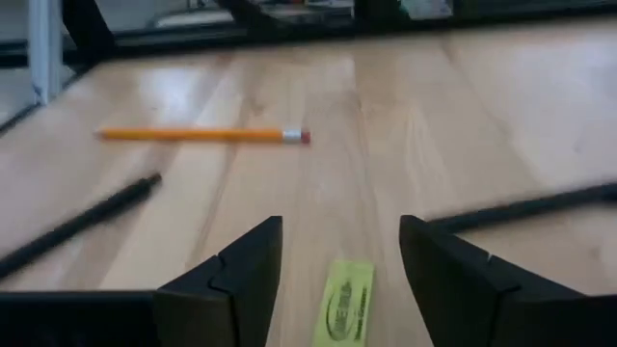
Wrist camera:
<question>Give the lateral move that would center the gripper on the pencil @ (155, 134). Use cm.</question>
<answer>left: 13.4 cm</answer>
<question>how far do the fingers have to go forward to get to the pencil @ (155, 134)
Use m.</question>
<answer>roughly 0.147 m</answer>
